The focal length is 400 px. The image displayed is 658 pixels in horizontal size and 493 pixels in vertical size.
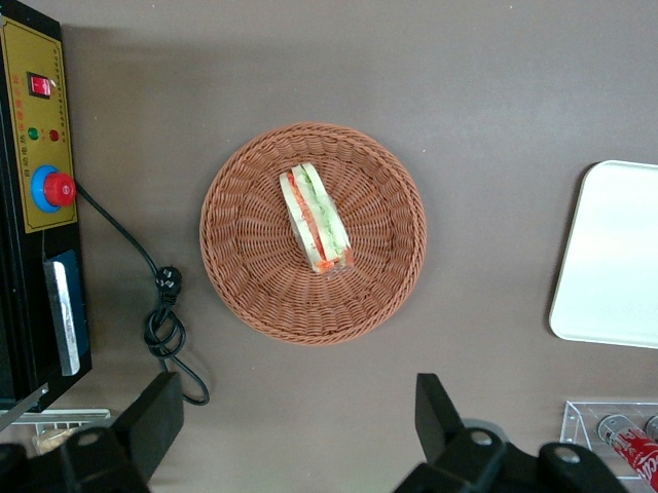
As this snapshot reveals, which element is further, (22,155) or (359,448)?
(359,448)

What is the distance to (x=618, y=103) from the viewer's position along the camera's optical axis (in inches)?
20.92

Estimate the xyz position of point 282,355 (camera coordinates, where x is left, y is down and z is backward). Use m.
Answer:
(0.076, 0.160, -0.615)

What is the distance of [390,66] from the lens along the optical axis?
52.2 centimetres

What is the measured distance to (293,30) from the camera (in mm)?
513

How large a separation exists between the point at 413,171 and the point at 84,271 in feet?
1.64

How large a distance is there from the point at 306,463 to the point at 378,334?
0.26m

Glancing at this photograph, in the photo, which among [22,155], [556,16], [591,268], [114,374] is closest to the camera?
[22,155]

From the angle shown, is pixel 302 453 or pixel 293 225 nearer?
pixel 293 225

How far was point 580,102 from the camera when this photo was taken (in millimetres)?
531

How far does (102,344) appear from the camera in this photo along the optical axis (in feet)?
2.00

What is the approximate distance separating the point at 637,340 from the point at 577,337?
0.314 ft

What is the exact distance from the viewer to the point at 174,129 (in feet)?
1.77

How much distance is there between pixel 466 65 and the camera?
20.54 inches

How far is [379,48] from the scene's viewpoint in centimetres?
51.8

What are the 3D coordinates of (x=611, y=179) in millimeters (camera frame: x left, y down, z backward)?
(-387, -101, -548)

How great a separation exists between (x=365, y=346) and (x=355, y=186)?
0.24 meters

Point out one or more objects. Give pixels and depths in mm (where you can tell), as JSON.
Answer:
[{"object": "reddish-brown wicker basket", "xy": [247, 247], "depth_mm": 562}, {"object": "sandwich", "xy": [315, 220], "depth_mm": 468}, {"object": "loose black cable", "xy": [165, 308]}, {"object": "cream tray", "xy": [612, 257], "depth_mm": 573}]
